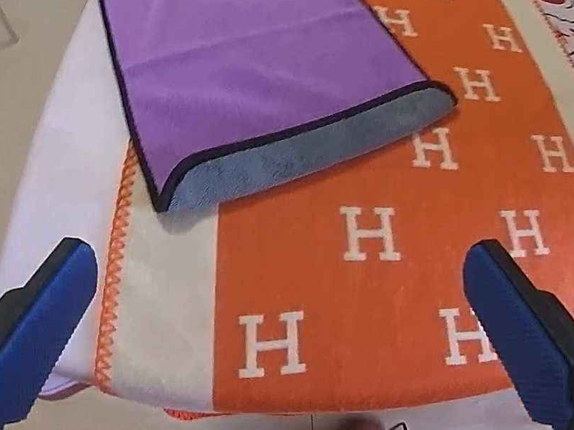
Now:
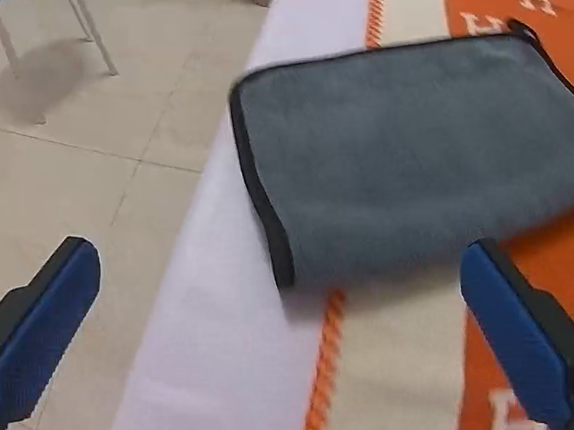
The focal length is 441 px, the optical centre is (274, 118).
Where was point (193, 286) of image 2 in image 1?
[69, 78]
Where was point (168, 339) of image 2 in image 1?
[56, 105]
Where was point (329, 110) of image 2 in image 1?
out of view
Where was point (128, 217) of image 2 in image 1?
hidden
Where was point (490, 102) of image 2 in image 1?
out of view
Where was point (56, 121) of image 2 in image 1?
out of view
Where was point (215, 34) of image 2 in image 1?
out of view
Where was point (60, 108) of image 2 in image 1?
out of view
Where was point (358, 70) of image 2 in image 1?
out of view
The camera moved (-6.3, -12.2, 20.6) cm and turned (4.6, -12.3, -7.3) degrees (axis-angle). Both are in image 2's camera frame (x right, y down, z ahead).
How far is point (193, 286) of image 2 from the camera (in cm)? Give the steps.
Match in image 1: (69, 78)
Lens distortion: too large to triangulate
Depth by eye ≈ 23.4 cm
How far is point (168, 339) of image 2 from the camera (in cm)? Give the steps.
Match in image 1: (56, 105)
Lens distortion: too large to triangulate
Depth by eye ≈ 21.2 cm
